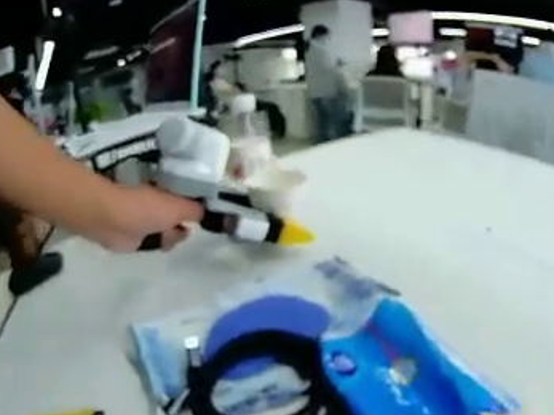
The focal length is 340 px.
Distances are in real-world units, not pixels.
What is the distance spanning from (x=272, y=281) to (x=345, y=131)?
10.767 ft

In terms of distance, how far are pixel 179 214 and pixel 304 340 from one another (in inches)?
6.51

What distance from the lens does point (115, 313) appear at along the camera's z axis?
31.7 cm

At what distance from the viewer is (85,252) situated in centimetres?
45.9

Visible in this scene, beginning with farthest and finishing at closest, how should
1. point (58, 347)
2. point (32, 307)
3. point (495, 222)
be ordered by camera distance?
point (495, 222)
point (32, 307)
point (58, 347)

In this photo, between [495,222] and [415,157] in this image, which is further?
[415,157]

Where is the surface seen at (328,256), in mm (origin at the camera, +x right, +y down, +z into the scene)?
(58, 55, 380)

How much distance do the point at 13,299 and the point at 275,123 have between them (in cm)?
434.6

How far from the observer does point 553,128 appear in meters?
0.85

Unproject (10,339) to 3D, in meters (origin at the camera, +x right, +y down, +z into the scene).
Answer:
(-0.315, 0.135, 0.282)

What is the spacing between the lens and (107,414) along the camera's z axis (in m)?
0.20

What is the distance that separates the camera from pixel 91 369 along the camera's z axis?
0.795 feet

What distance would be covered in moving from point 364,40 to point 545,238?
18.653 ft

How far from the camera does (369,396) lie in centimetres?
17.9

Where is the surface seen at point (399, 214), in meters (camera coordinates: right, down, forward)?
(0.175, 0.006, 0.462)

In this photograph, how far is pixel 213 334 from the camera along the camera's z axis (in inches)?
10.39

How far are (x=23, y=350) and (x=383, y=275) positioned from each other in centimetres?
40.2

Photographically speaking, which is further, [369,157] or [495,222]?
[369,157]

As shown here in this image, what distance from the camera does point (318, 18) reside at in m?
5.05

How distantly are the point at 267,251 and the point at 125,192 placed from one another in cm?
18.6

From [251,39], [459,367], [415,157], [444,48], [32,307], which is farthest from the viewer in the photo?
[251,39]

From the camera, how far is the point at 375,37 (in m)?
5.22
